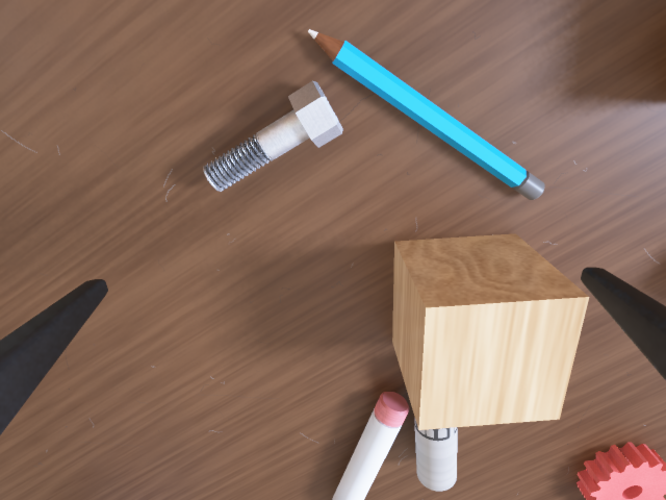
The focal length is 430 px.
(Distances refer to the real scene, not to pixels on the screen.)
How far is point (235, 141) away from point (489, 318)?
97 millimetres

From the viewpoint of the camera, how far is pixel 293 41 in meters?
0.130

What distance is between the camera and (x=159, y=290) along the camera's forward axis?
16.3cm

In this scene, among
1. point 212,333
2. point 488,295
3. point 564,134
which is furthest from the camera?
point 212,333

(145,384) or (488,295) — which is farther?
(145,384)

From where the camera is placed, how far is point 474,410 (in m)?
0.135

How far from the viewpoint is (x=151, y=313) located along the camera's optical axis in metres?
0.167

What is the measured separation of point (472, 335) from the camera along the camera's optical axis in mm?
123

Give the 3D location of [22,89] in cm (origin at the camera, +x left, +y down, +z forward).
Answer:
(9.6, -4.9, 13.1)

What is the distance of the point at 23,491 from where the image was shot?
0.203 m

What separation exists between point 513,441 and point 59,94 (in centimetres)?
23.6

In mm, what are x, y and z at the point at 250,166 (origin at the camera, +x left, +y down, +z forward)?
(26, -26, 134)

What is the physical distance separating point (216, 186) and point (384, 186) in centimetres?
5.7

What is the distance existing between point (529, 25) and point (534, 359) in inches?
4.03

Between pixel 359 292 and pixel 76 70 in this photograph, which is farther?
pixel 359 292

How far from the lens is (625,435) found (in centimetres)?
21.1

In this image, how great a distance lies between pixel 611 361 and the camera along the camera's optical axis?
0.191 metres
